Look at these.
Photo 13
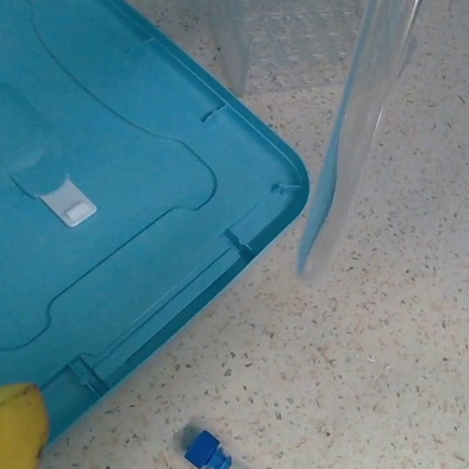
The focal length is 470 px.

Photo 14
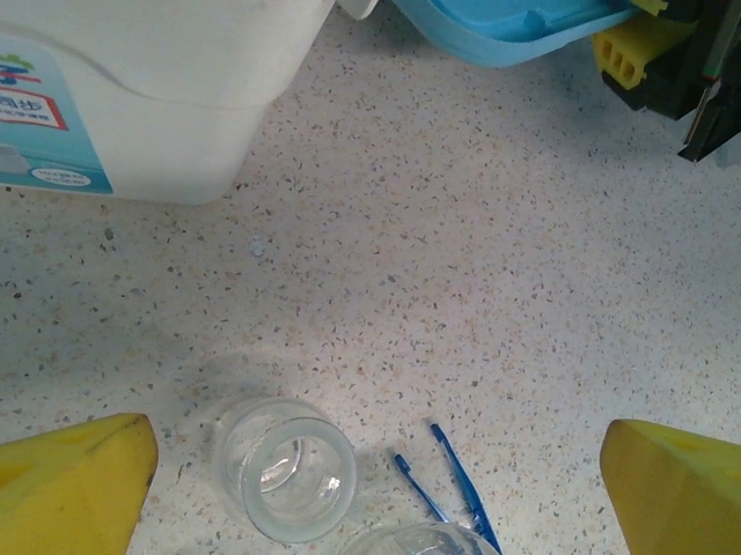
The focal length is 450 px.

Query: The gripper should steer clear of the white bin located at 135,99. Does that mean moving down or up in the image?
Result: down
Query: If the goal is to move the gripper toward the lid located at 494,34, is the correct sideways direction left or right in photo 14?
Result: right
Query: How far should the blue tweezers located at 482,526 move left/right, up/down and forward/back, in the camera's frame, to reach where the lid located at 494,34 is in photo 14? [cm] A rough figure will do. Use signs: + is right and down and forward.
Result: 0, -24, -2
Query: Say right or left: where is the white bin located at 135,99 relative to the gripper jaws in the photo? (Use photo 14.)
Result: left
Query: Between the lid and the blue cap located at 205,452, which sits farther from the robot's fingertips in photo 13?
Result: lid
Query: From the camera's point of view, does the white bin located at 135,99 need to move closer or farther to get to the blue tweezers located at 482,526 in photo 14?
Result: farther
